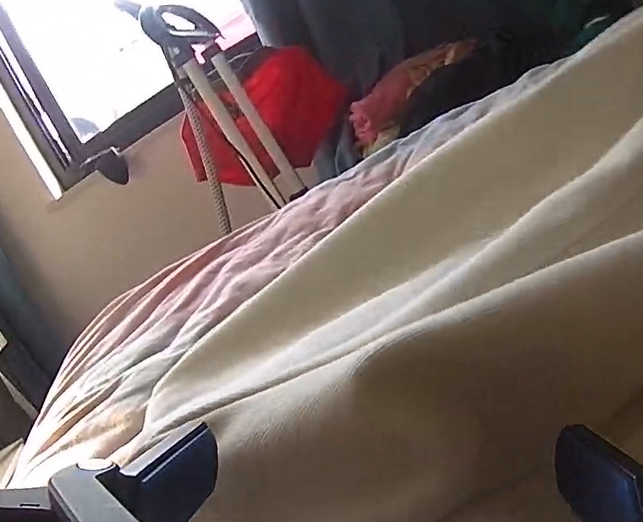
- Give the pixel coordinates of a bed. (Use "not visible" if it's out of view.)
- <247, 268>
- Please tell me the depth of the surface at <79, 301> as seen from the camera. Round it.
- Approximately 1.9 m
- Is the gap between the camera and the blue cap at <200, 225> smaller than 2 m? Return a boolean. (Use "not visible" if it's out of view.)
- not visible
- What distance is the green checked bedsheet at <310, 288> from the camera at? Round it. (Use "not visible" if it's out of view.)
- not visible
